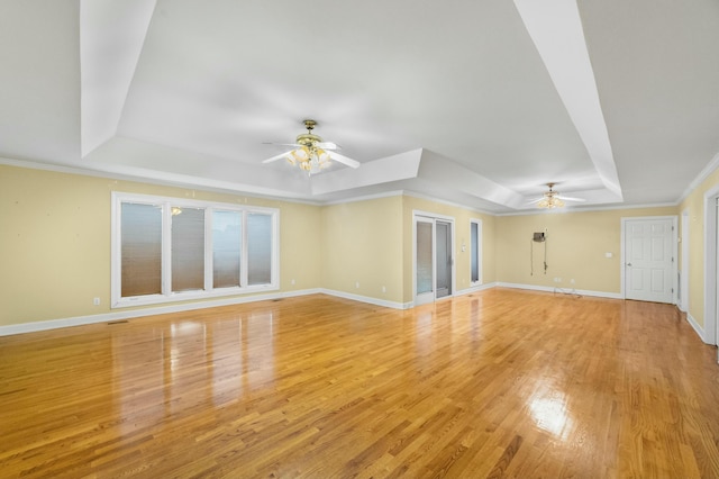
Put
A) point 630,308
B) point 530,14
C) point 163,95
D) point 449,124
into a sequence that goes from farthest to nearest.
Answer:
point 630,308 → point 449,124 → point 163,95 → point 530,14

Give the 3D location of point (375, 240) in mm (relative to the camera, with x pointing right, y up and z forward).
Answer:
(384, -13, 6922)

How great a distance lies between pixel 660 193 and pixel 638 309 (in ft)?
8.28

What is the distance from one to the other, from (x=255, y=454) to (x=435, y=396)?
1.58 meters

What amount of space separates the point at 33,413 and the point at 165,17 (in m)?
3.26

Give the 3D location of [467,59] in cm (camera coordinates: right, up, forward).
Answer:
(86, 143, 234)

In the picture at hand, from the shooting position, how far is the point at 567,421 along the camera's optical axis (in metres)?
2.32

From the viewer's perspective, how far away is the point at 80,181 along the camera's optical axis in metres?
5.06

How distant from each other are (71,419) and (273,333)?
2.46m

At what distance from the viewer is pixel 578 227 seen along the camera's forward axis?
27.6ft

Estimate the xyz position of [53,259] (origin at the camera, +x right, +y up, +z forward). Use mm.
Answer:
(-5004, -321, 4805)

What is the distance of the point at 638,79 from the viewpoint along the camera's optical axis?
1.91m

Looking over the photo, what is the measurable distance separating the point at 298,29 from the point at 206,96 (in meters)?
1.50

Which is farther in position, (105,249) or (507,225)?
(507,225)

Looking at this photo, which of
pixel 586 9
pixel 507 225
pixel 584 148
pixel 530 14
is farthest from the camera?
pixel 507 225

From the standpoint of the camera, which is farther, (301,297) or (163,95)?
(301,297)

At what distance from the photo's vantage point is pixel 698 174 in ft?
14.9

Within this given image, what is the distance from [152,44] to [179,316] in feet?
15.9

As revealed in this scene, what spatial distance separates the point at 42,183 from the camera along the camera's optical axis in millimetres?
4754

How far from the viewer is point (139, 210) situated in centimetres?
571

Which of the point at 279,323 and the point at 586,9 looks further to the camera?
the point at 279,323

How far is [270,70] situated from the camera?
8.39 feet

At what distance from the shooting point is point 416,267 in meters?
6.68
